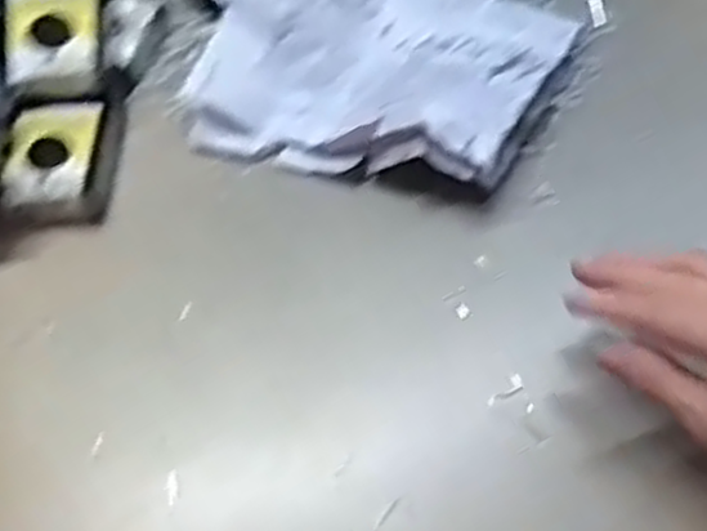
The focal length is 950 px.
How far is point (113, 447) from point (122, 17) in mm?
262

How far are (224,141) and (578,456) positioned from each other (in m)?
0.27

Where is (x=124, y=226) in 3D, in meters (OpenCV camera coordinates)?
(-0.125, -0.021, 0.545)

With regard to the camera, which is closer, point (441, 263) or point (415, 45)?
point (441, 263)

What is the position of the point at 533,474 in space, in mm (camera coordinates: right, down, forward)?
(85, 99, 438)

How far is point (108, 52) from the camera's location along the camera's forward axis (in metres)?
0.58

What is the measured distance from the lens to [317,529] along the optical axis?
439 mm

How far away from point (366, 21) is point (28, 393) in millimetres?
282

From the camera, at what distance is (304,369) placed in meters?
0.48

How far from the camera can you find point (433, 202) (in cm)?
52.3

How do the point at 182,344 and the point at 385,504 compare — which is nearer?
the point at 385,504

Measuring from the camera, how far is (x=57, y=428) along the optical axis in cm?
49.2

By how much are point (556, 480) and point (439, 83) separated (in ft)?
0.73

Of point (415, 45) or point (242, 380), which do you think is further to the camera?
point (415, 45)

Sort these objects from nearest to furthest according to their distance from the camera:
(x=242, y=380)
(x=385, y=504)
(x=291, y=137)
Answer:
(x=385, y=504) < (x=242, y=380) < (x=291, y=137)

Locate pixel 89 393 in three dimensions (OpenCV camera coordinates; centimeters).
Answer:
(-13.3, 6.6, 49.9)

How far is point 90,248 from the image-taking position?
540 mm

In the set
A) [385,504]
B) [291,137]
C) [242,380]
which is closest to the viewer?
[385,504]

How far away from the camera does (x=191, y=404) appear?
19.08 inches

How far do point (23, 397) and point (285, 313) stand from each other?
0.14 meters

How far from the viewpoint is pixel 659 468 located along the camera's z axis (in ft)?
1.43

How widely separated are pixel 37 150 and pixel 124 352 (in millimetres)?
129

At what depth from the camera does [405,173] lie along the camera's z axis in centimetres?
52.9
